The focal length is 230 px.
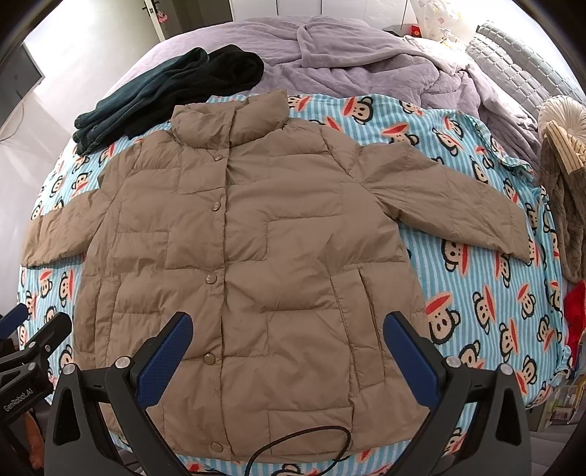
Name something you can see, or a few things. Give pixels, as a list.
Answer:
- rumpled purple blanket (366, 62)
- cable (307, 431)

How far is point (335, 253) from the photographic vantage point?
0.270 m

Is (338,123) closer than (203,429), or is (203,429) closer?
(203,429)

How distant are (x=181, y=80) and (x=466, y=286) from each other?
75.4 centimetres

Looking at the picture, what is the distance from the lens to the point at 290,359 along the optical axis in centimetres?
23.7

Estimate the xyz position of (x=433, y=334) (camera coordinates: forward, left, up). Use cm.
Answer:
(26.1, -21.4, -12.5)

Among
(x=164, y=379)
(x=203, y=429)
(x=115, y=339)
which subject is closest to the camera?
(x=164, y=379)

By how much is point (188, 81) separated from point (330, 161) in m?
0.425

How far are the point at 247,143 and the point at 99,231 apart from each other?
0.301 m

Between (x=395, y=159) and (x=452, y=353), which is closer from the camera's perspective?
(x=452, y=353)

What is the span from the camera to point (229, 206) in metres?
0.308

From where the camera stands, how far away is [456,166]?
1.129 ft

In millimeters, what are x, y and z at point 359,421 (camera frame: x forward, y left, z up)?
(201, -86, -207)

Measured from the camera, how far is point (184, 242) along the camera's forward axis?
11.25 inches

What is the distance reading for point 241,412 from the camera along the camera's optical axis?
0.668 ft

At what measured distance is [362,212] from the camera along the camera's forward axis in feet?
0.937

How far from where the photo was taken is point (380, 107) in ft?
1.285

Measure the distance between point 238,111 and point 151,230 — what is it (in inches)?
10.17
